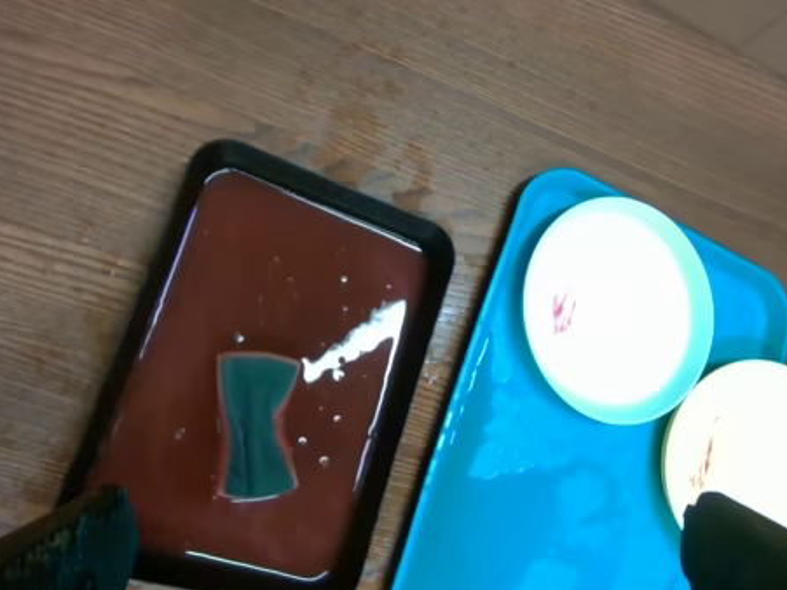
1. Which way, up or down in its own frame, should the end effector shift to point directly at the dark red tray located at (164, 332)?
down
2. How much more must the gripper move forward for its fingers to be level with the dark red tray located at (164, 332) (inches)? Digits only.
10.1
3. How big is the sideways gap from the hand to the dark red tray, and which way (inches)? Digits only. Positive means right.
-6.4
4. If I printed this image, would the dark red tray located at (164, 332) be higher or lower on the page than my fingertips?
higher
